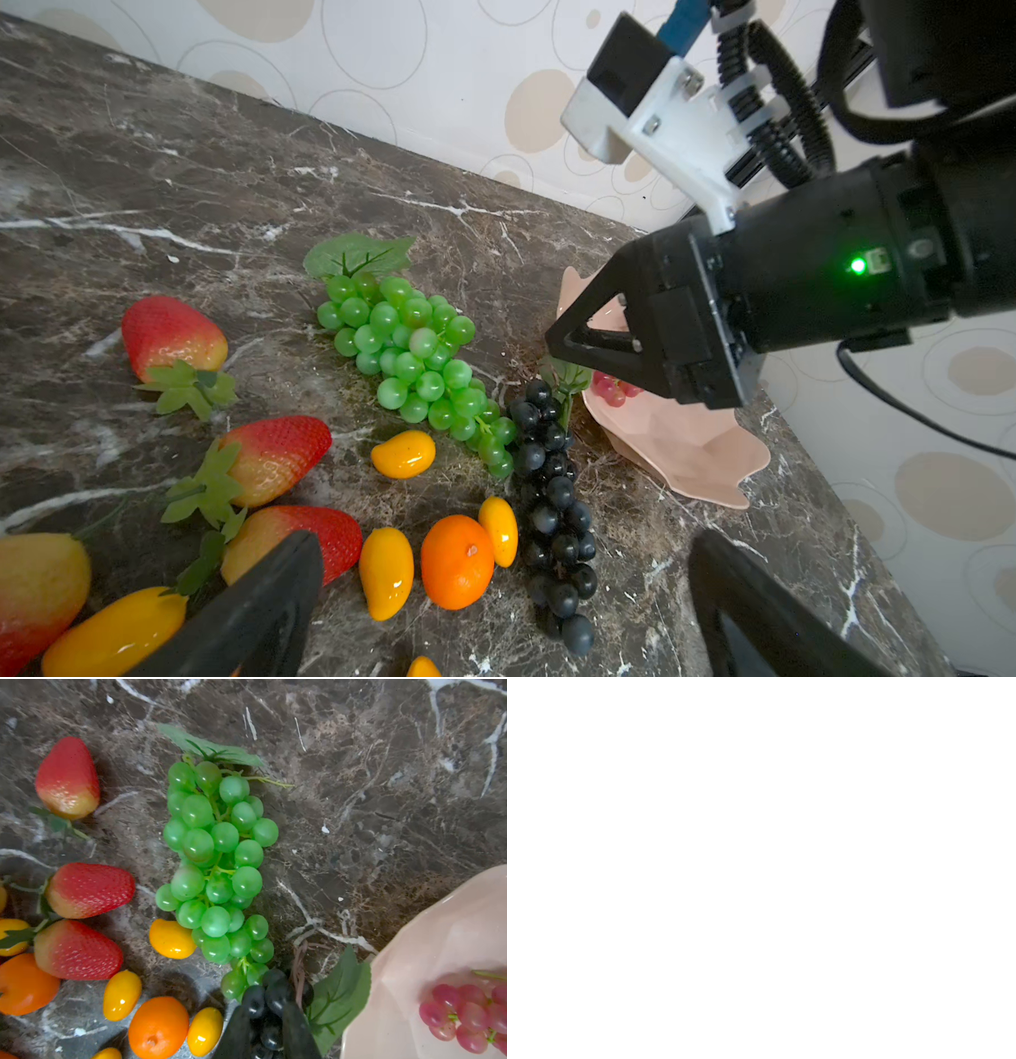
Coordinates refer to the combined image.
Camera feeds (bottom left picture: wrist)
Right now, the fruit bowl located at <455, 931> is 16.8 centimetres from the gripper tips.
